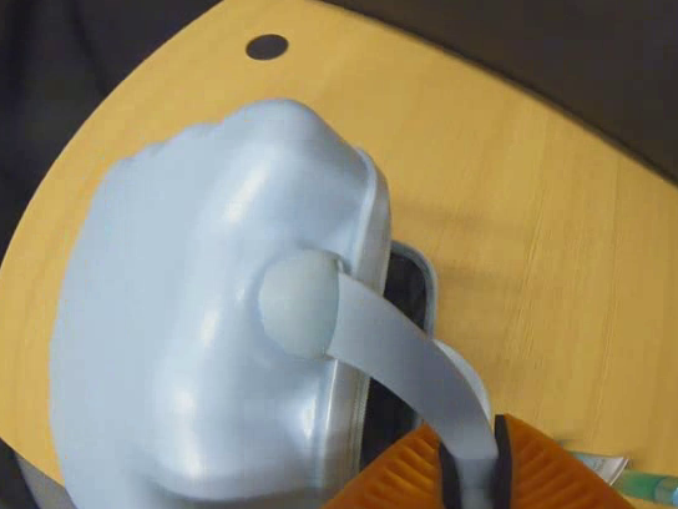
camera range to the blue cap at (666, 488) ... 21.5 centimetres.
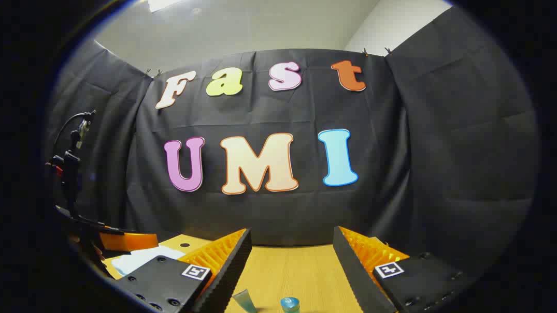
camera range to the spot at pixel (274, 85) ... 97.7 centimetres.
